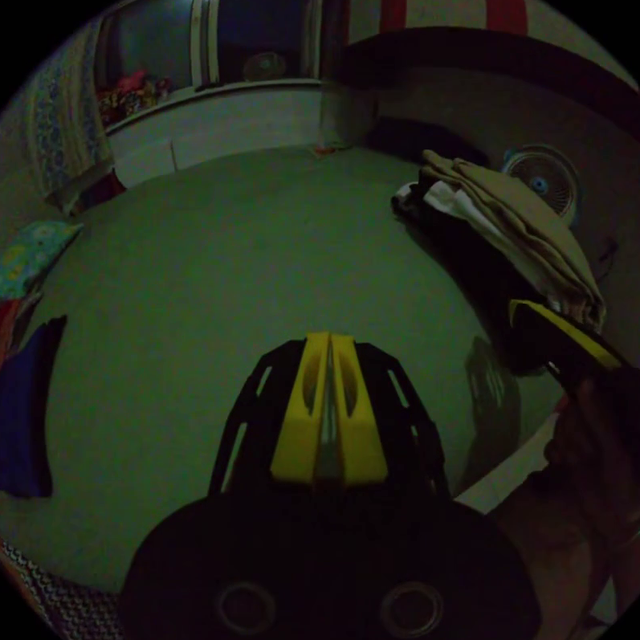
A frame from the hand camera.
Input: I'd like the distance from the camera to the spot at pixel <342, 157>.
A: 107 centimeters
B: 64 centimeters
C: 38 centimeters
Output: A: 107 centimeters
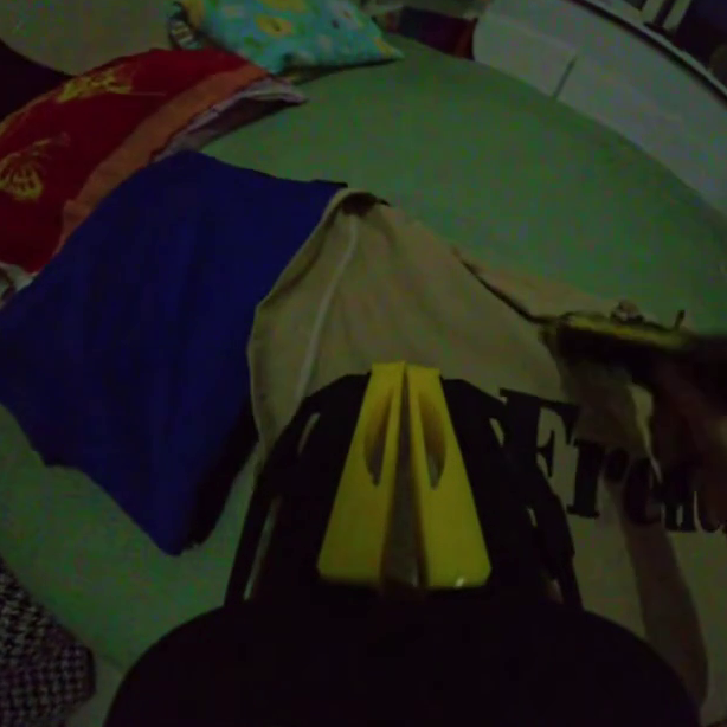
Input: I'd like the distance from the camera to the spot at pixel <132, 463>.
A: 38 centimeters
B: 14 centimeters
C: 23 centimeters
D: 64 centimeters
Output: C: 23 centimeters
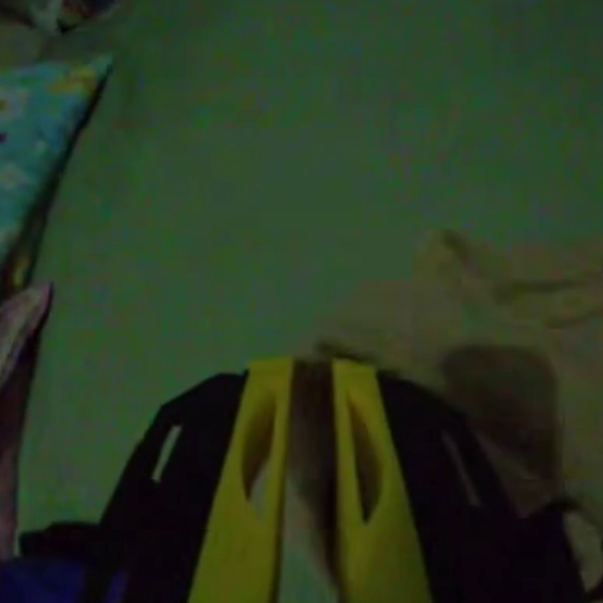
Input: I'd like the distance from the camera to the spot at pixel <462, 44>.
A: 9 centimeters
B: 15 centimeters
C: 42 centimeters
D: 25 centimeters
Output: C: 42 centimeters
